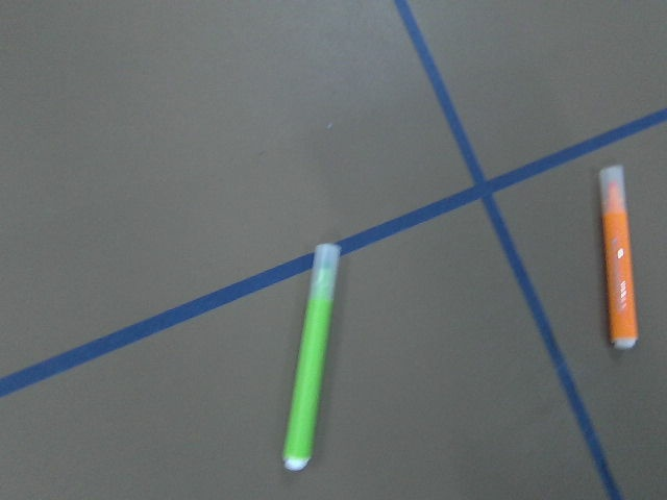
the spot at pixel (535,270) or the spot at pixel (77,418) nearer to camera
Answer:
the spot at pixel (77,418)
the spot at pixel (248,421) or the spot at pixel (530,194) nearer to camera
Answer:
the spot at pixel (248,421)
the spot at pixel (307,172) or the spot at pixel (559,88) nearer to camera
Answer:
the spot at pixel (307,172)
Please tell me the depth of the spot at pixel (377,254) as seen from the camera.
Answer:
33.5 centimeters
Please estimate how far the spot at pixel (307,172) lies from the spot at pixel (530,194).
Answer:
17.1 centimeters
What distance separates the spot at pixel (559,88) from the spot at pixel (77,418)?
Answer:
41.8 centimeters
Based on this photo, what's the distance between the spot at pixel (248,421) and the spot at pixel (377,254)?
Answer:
13.7 centimeters
